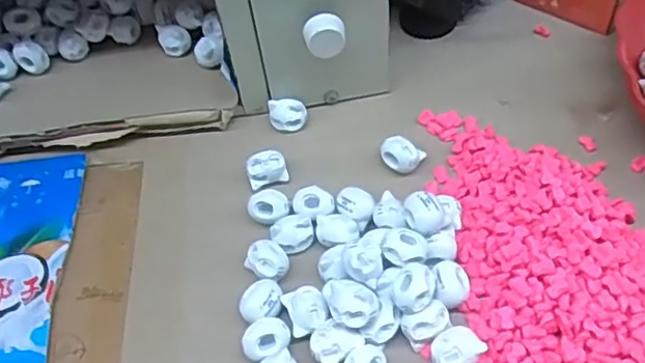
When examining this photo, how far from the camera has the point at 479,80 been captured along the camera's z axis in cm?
46.4

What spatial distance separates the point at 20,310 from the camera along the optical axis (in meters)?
0.375

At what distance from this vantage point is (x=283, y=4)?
0.395m

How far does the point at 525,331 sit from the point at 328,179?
15.5 centimetres

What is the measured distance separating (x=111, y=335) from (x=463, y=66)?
0.992 feet

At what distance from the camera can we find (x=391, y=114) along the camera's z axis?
0.446 meters

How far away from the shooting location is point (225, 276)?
38.2 cm

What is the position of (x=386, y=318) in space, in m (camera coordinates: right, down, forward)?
(0.034, 0.072, 0.338)

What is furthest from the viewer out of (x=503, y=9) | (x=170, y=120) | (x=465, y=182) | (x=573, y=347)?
(x=503, y=9)

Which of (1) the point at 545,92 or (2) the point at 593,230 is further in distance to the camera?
(1) the point at 545,92

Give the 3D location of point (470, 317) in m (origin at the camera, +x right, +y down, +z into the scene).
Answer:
(0.080, 0.074, 0.347)

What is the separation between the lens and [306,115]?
44.5cm

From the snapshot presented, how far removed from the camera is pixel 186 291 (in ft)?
1.238

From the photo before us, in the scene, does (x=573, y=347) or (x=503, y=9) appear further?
(x=503, y=9)

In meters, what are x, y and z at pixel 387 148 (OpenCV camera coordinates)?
(0.042, -0.021, 0.411)

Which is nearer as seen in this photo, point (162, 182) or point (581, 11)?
point (162, 182)

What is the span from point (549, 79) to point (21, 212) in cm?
37.6

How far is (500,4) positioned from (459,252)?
24.5cm

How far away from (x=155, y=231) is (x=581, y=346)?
25.7 cm

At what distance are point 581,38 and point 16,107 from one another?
42.7cm

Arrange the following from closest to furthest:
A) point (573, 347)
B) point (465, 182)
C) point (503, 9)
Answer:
point (573, 347)
point (465, 182)
point (503, 9)

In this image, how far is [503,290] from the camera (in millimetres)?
346

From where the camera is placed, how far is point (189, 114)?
44.9cm
